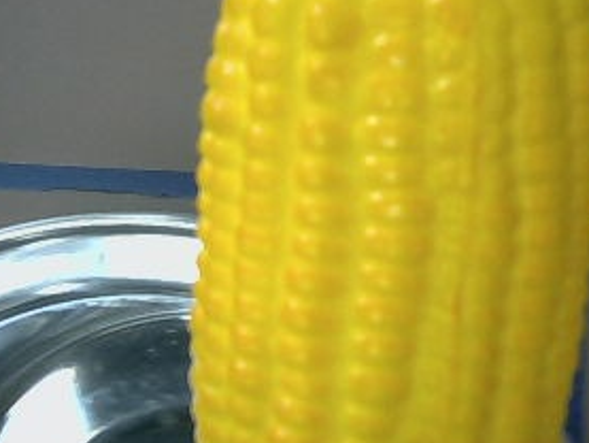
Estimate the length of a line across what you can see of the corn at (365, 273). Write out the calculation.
Real span ≈ 4.8 cm
Edge pixels: (201, 261), (585, 290)
Apparent span = sqrt((585 - 201)^2 + (290 - 261)^2) = 385 px
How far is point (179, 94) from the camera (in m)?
0.369
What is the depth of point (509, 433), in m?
0.119
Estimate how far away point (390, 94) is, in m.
0.111
